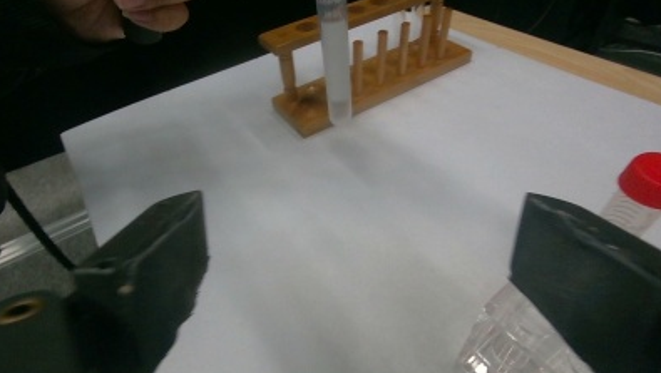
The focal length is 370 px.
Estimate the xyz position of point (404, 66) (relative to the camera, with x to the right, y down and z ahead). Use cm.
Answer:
(8.0, -13.1, 39.9)

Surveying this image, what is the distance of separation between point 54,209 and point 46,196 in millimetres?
89

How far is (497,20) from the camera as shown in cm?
138.7

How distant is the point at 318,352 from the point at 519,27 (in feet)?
5.102

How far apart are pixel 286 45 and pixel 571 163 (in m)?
0.271

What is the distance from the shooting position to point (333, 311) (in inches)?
9.33

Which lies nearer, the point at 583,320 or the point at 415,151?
the point at 583,320

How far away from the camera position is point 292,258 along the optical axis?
0.268 metres

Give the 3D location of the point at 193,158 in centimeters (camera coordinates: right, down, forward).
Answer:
(-13.5, -2.8, 35.6)

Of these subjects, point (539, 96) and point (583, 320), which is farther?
point (539, 96)

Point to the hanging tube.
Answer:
(333,57)

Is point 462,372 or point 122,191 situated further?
point 122,191

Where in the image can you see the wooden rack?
(370, 66)

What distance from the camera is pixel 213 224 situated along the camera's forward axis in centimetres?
29.4

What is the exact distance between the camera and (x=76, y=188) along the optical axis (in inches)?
49.70

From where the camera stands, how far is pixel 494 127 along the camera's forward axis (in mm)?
359

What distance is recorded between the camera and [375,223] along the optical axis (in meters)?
0.287

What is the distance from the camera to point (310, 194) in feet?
1.024

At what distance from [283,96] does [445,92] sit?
0.587 ft
